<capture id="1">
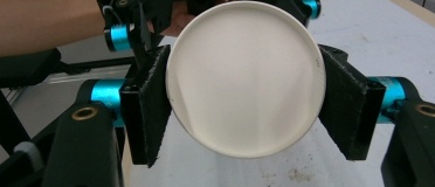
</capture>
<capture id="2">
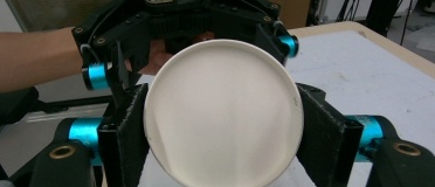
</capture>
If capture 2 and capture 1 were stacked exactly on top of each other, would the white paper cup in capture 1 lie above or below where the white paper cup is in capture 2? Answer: Above
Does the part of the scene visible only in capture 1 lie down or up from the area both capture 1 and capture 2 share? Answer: Down
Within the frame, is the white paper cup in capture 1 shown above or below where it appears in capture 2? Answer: Above
